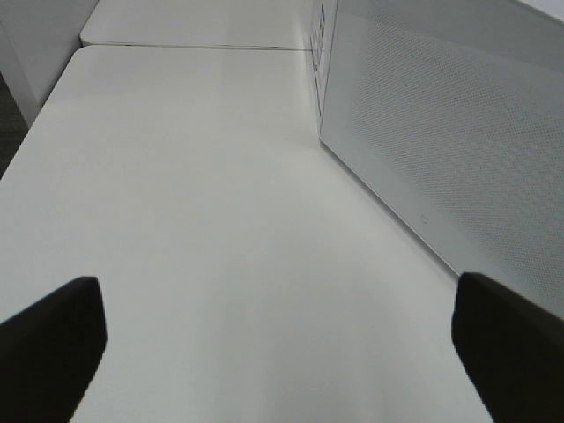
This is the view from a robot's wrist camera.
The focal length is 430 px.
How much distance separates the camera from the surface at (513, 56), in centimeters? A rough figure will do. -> Roughly 26 centimeters.
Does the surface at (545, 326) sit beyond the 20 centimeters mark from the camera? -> no
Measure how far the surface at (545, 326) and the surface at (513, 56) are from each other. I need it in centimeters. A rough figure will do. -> I'd say 21 centimeters.
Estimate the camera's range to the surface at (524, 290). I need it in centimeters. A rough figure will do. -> It's 31 centimeters away.
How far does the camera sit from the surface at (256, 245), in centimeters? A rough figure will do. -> Its depth is about 38 centimeters.
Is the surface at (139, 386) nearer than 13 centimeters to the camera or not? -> no
